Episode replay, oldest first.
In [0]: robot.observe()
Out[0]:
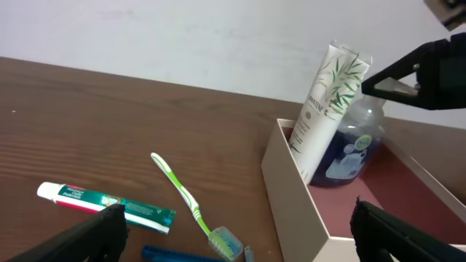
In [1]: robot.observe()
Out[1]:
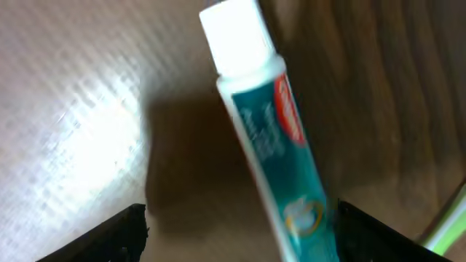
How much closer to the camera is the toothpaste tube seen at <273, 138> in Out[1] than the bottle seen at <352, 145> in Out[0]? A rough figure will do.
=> 25 centimeters
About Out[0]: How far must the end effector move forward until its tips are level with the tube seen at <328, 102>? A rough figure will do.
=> 18 centimeters
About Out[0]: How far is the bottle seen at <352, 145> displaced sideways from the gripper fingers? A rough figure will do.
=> 16 centimeters right
